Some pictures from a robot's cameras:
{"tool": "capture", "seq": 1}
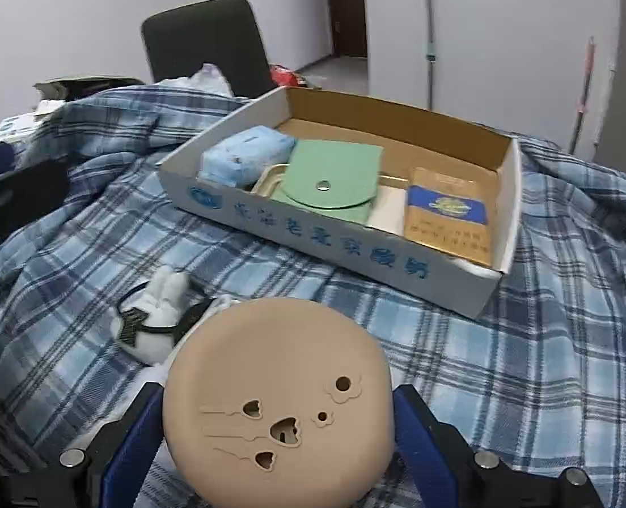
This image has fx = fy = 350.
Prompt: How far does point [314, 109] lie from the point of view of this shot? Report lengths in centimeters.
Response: 34.8 centimetres

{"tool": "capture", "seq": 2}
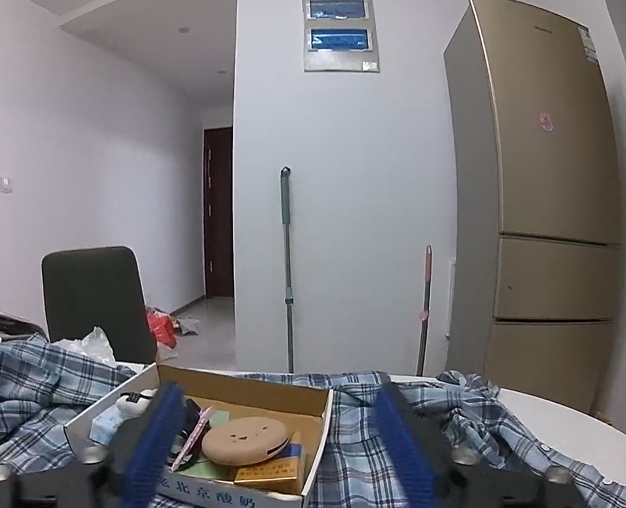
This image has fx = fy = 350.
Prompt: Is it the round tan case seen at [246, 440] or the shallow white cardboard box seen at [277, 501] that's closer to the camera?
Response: the shallow white cardboard box

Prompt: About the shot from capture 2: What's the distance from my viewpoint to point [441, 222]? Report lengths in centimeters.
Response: 139.2 centimetres

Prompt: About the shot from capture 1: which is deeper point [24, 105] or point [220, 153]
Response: point [24, 105]

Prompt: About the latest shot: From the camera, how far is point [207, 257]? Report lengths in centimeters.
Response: 424.6 centimetres

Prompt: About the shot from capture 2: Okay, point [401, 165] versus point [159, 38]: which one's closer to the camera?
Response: point [401, 165]

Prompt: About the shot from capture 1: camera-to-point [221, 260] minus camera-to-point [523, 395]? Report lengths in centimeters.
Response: 7.7 centimetres

